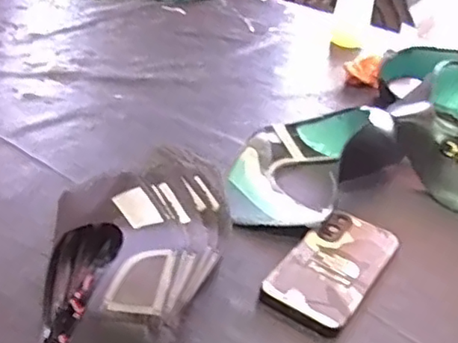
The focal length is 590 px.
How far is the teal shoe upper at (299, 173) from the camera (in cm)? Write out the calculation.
Edges: (228, 171), (394, 134)
Real span across the line of sight ~ 19.2 cm
Span in pixels = sqrt((394 - 228)**2 + (171 - 134)**2) = 170 px
Distance = focal length * real span / span in pixels = 590 * 19.2 / 170 = 66.6 cm
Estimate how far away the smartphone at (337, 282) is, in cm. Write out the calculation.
Edges: (361, 219), (293, 319)
Real span across the line of sight ~ 11.5 cm
Span in pixels = sqrt((361 - 293)**2 + (319 - 219)**2) = 121 px
Distance = focal length * real span / span in pixels = 590 * 11.5 / 121 = 56.1 cm
